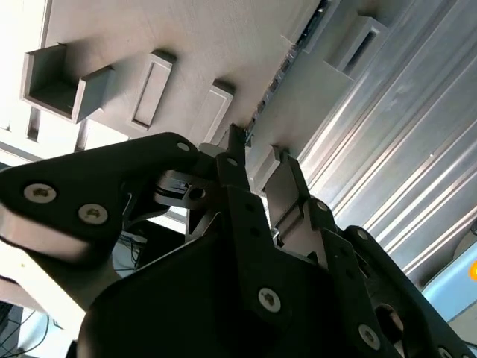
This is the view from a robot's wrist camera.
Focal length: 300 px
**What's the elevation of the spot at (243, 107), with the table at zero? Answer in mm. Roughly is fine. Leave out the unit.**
0

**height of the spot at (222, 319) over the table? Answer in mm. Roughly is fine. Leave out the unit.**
186

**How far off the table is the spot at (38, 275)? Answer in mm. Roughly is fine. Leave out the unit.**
178

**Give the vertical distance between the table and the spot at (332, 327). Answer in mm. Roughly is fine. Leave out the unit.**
182

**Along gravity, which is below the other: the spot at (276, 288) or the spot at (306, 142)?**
spot at (306, 142)

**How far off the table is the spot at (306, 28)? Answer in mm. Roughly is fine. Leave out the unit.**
23

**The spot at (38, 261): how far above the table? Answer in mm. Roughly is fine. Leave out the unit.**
177

